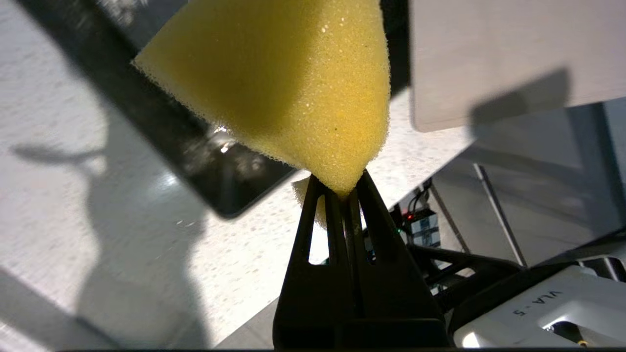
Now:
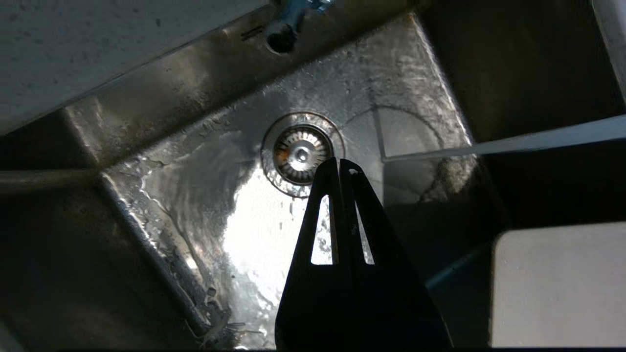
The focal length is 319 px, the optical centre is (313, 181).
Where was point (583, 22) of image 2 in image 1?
out of view
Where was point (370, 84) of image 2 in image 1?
out of view
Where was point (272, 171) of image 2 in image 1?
out of view
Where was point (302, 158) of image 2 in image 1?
out of view
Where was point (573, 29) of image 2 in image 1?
out of view
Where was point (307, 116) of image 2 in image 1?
out of view
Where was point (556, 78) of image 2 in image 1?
out of view
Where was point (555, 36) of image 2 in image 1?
out of view
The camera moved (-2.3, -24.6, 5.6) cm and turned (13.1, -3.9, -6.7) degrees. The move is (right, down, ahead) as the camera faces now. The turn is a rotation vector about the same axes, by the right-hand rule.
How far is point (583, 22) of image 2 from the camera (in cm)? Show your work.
In image 1: out of view, so can't triangulate
Depth by eye ≈ 28.1 cm
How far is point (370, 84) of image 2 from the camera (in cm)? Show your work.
In image 1: out of view, so can't triangulate
Depth by eye ≈ 43.8 cm
